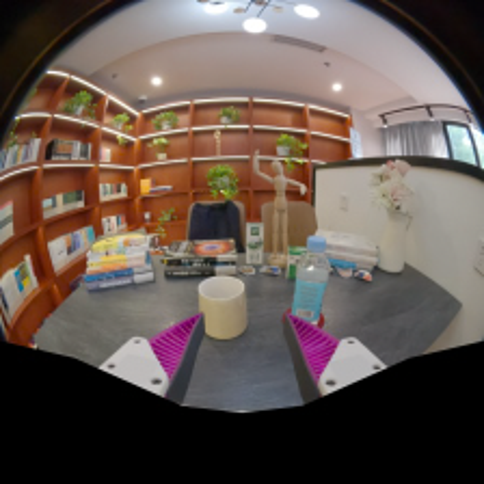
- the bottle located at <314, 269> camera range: 274 millimetres.
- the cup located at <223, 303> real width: 74 millimetres.
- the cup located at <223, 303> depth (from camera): 276 millimetres.
